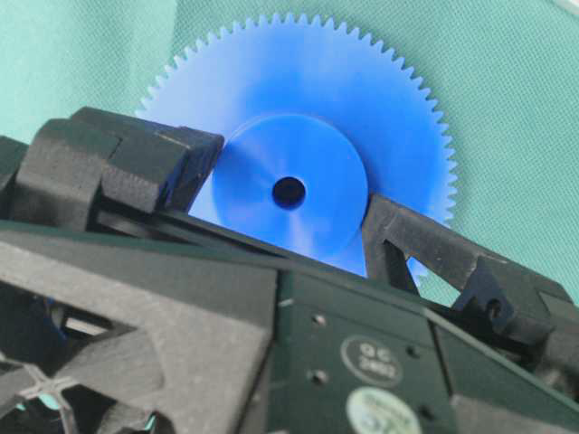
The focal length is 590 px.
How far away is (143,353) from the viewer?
0.309 ft

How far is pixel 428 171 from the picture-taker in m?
0.18

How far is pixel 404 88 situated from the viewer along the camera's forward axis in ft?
0.56

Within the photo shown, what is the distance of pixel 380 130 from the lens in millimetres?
173

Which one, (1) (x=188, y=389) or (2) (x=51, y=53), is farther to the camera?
(2) (x=51, y=53)

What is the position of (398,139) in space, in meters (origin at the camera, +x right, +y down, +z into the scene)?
(0.033, -0.025, 0.174)

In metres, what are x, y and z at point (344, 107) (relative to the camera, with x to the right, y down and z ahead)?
(0.017, -0.035, 0.172)

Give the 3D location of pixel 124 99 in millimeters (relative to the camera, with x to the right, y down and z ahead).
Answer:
(-53, -42, 193)

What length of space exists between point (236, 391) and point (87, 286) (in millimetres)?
28

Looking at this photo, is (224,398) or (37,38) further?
(37,38)

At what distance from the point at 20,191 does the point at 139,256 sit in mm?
33

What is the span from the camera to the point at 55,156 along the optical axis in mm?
114

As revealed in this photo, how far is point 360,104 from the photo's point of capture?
17.1cm

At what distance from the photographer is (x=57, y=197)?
0.369 ft

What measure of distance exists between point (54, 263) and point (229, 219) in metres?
0.09

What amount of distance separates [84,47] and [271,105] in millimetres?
66

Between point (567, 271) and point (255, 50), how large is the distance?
0.12 meters

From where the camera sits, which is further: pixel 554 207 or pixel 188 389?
pixel 554 207

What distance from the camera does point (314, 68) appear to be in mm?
168

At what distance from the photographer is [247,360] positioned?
0.09m
